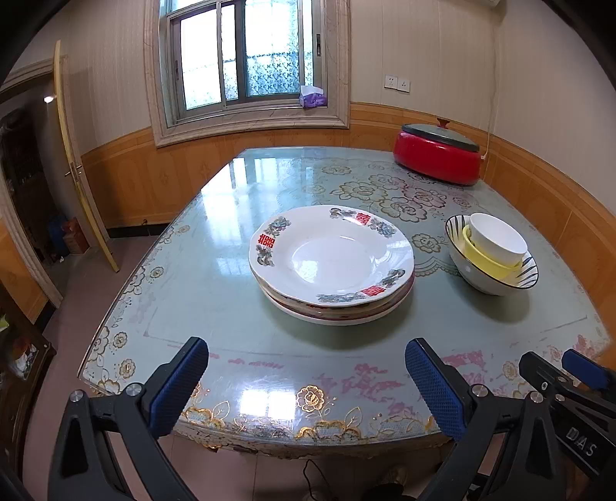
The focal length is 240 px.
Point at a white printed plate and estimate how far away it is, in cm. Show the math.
Position in the image: (343, 256)
Edges: (249, 249), (413, 261)
Span in the image = √((413 − 249)² + (261 − 249)²) = 164 px
Physical span ≈ 19.1 cm
Distance = focal length × physical span / span in the image = 240 × 19.1 / 164 = 28.0 cm
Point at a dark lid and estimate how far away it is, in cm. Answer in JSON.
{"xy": [433, 133], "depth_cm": 55.4}
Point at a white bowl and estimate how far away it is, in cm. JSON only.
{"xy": [471, 273], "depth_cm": 25.3}
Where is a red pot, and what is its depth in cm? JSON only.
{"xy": [437, 152], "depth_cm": 56.5}
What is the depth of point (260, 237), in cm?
29.2
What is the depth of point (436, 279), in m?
0.30
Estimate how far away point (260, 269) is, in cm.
24.4
